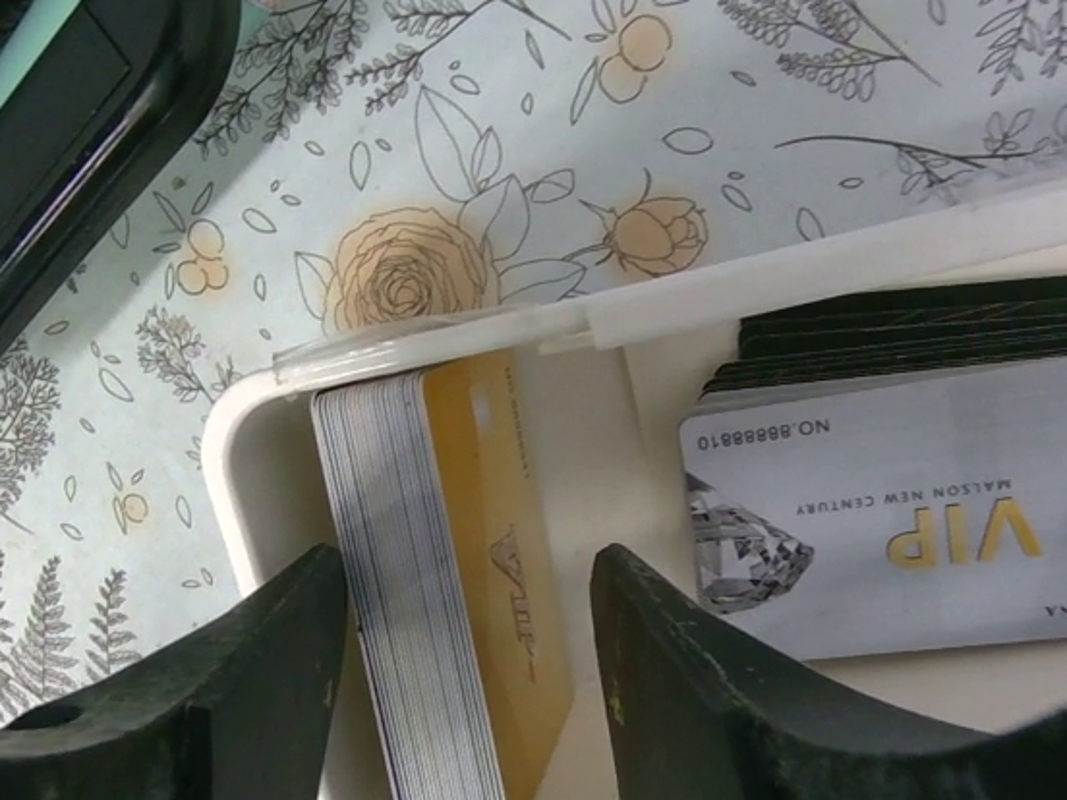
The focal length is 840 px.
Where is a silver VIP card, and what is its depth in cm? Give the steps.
Position in the image: (932, 513)
Endpoints: (930, 374), (954, 646)
Size in pixels = sqrt((954 - 930)^2 + (646 - 374)^2) = 273 px
Actual size ≈ 5.4 cm
Distance = focal length * actual size / size in pixels = 840 * 5.4 / 273 = 16.6 cm
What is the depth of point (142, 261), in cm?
20.2
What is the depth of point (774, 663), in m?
0.090
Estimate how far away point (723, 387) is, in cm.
16.8
